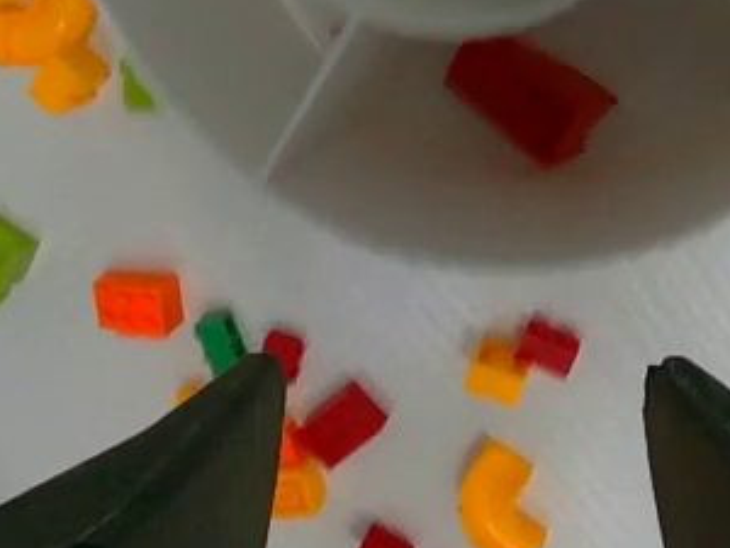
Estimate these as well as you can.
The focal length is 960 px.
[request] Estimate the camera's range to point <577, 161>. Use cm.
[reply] 19.8 cm
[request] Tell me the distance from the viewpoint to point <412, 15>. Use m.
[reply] 0.129 m
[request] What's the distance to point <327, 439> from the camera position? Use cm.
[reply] 29.2 cm
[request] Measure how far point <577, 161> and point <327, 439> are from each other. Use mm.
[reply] 131 mm
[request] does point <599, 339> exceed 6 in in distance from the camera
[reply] yes
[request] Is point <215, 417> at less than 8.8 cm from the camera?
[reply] no
